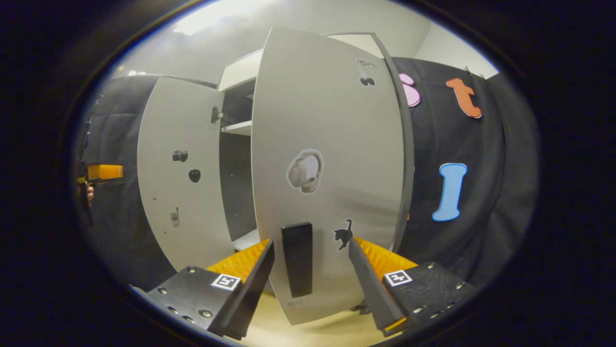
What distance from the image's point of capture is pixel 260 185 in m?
0.142

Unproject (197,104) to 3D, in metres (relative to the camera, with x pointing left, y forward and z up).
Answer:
(0.307, 0.296, 0.226)

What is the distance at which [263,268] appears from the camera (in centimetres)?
9.8

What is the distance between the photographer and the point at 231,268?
3.21 inches

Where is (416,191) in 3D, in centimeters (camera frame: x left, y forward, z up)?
(-46.3, 55.0, -6.7)

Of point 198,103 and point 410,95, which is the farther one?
point 410,95

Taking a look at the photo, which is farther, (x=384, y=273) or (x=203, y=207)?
(x=203, y=207)

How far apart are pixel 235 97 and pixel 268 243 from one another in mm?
544

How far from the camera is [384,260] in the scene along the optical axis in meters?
0.092

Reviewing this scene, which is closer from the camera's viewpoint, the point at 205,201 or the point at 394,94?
the point at 394,94

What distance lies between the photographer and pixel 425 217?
0.542m

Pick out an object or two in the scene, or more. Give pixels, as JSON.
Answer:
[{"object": "dark upright handle", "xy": [297, 264]}]

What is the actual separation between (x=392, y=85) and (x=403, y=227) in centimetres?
33.1

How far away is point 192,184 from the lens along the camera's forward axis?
0.322 meters

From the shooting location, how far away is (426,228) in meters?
0.543

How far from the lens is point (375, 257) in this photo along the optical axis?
0.100 metres

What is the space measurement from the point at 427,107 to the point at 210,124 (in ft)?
2.691

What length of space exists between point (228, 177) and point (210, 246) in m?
0.266
